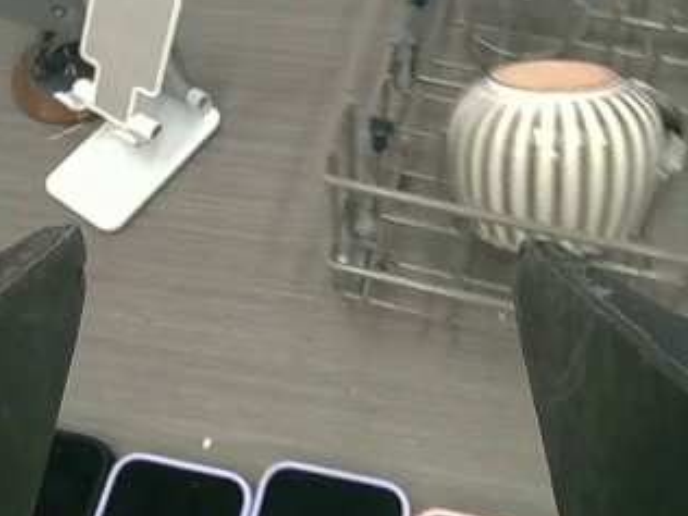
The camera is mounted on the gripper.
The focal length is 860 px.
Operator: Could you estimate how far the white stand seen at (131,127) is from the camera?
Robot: 0.493 m
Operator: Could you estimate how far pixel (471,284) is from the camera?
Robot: 0.487 m
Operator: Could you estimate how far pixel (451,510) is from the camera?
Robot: 0.433 m
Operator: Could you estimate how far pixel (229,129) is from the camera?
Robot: 0.554 m
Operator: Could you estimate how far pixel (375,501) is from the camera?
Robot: 0.425 m
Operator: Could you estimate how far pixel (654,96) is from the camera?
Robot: 0.426 m
